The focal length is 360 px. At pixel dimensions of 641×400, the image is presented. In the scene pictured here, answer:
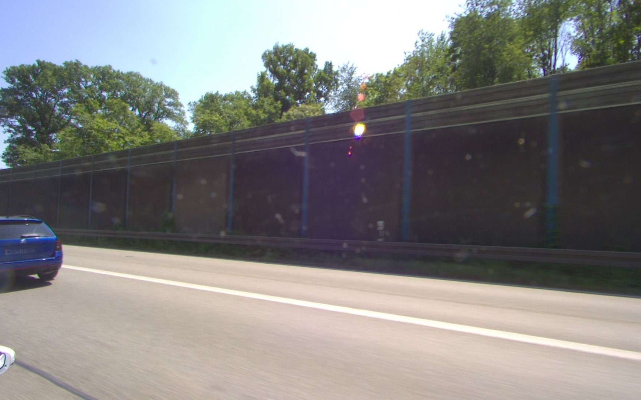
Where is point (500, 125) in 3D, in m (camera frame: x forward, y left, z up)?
(9.98, -5.04, 2.00)

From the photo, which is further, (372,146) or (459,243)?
(372,146)

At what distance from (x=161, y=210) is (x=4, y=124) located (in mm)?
59374

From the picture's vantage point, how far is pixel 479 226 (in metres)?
10.1

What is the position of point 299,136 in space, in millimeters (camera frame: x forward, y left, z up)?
(13971, 804, 2350)

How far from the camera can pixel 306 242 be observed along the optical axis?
11.7m

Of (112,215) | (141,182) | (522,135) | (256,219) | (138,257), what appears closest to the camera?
(522,135)

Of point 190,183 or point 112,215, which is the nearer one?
point 190,183

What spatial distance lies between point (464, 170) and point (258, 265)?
264 inches

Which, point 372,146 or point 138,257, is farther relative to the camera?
point 138,257

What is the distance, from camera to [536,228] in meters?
9.30

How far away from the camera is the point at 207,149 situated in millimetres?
16964

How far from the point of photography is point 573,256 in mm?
7707

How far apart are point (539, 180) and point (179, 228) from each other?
15.1 meters

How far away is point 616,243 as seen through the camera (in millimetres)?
8335

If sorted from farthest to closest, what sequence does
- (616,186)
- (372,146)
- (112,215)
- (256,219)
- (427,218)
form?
(112,215) → (256,219) → (372,146) → (427,218) → (616,186)

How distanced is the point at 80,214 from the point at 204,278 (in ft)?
61.8

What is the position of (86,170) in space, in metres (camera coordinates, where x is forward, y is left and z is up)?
(23.09, 14.55, 1.73)

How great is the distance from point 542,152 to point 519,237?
7.35 ft

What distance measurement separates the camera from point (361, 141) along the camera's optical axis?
40.6 feet

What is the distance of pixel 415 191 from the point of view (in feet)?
36.7

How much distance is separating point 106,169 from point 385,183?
58.7ft

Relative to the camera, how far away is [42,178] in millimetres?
26203
